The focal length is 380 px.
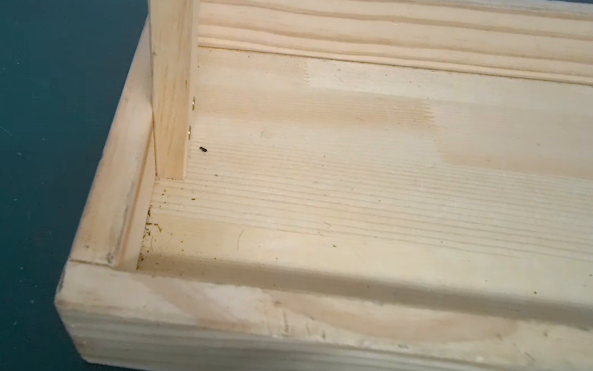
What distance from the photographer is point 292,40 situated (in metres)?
0.293

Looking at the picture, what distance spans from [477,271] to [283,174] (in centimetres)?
10.4

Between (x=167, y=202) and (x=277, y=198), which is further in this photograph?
(x=277, y=198)

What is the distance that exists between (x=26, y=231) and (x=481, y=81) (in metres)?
0.319

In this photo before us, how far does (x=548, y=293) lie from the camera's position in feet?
0.722

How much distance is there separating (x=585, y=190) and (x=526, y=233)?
0.059m

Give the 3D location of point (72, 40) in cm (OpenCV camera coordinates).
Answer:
(-17.4, -10.8, 27.4)

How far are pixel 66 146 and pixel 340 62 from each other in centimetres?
20.4

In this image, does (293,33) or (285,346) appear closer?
(285,346)

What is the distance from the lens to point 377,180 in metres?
0.242

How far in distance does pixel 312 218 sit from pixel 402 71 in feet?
0.508

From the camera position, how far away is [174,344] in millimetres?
122

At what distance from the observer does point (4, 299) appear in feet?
0.470

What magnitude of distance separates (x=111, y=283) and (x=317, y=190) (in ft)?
0.446

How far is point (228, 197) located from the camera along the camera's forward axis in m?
0.206

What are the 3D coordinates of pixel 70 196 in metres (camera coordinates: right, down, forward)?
(-0.121, 0.005, 0.185)

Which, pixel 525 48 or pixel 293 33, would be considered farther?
pixel 525 48

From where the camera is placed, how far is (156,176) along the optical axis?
19.8 centimetres

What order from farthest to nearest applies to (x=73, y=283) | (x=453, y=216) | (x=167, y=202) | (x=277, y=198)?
(x=453, y=216)
(x=277, y=198)
(x=167, y=202)
(x=73, y=283)

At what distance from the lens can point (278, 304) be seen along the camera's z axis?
0.123 m

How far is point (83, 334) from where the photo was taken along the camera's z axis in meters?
0.116

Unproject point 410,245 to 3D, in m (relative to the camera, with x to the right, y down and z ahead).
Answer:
(0.054, 0.029, 0.217)

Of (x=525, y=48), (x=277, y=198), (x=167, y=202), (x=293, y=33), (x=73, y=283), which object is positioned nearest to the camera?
(x=73, y=283)
